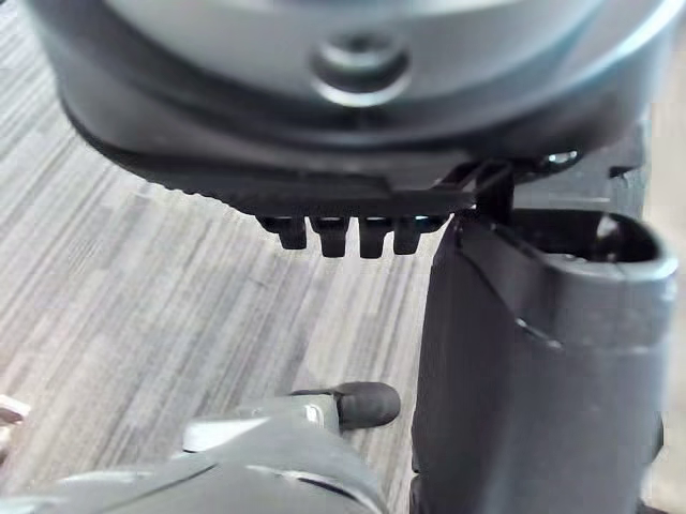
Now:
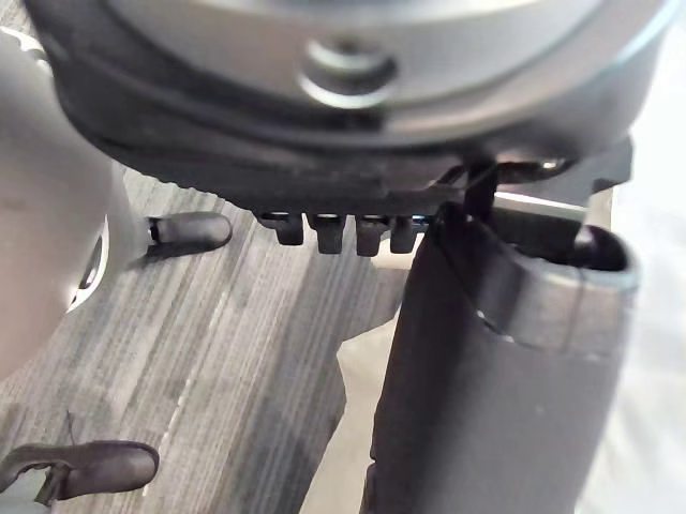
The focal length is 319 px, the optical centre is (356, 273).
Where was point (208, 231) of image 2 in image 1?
[384, 405]
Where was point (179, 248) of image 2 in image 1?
[359, 424]
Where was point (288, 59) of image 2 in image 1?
moved
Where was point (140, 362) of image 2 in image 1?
out of view
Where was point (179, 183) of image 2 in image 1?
on the gripper
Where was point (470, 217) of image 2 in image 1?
on the gripper
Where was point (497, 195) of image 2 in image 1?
moved
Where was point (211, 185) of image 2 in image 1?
on the gripper
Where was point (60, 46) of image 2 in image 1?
on the gripper
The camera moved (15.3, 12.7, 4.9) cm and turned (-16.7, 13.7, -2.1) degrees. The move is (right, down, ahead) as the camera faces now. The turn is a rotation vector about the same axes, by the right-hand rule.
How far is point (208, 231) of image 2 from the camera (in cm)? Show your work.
Match in image 1: (384, 405)
Lens distortion: small
Without the rotation = (384, 405) rotated by (16.7, -13.7, 2.1) degrees = (305, 305)
Shift in x = 305 - 208 = 97 px
Pixels from centre = 305 - 356 = -51 px
Depth = (focal length * move right - pixels from centre * move ahead) / shift = (319 * 15.3 - (-51) * 4.9) / 97 = (4880.7 - (-249.9)) / 97 = 5130.6 / 97 = 52.9 cm
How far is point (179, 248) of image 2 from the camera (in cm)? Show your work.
Match in image 1: (359, 424)
Lens distortion: small
Without the rotation = (359, 424) rotated by (16.7, -13.7, 2.1) degrees = (280, 322)
Shift in x = 280 - 179 = 101 px
Pixels from centre = 280 - 356 = -76 px
Depth = (focal length * move right - pixels from centre * move ahead) / shift = (319 * 15.3 - (-76) * 4.9) / 101 = (4880.7 - (-372.4)) / 101 = 5253.1 / 101 = 52.0 cm
